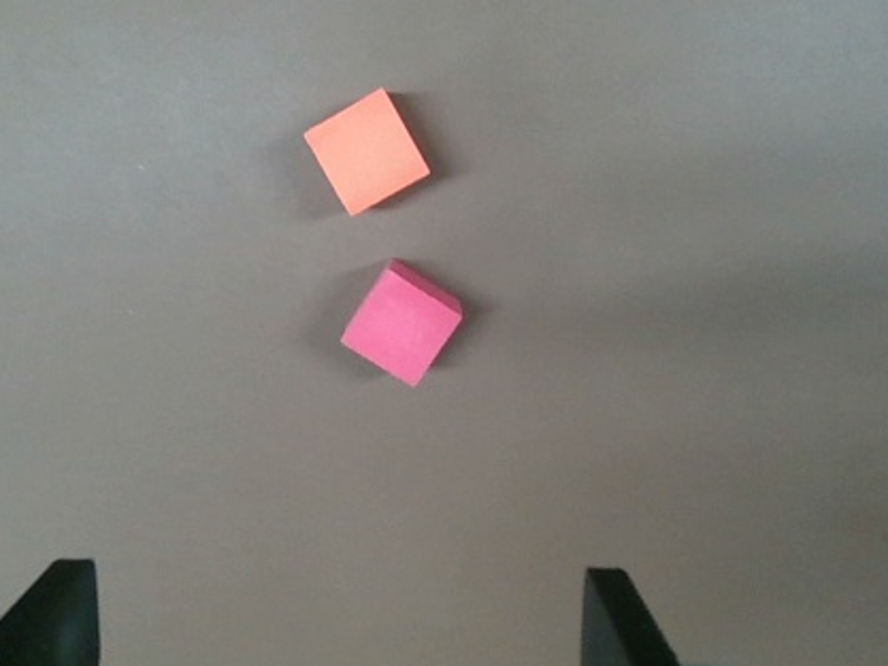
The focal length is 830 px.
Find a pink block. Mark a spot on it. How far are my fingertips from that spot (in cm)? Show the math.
Where the fingertips would meet: at (342, 610), depth ≈ 16.4 cm
Pink block: at (403, 322), depth ≈ 55.1 cm
Ahead = object depth − fingertip depth = 55.1 − 16.4 = 38.7 cm
Right of the fingertips ≈ 1.6 cm
Down from the fingertips ≈ -4.6 cm
Total distance = √(ahead² + right² + down²) = √(38.7² + 1.6² + (-4.6)²) = 39.0 cm
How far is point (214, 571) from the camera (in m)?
0.655
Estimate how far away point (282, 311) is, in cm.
61.3
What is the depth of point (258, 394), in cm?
62.6
